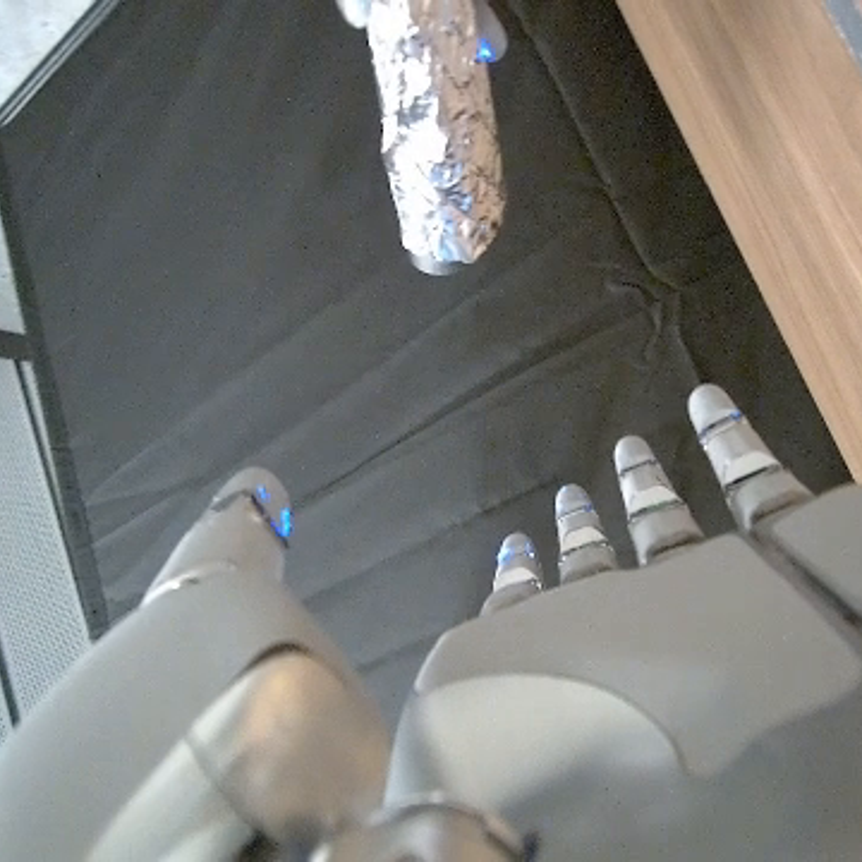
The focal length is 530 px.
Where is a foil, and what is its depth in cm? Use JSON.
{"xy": [422, 94], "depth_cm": 22.5}
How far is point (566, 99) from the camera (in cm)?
55.0
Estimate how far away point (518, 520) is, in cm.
53.2
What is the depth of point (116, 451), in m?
0.677
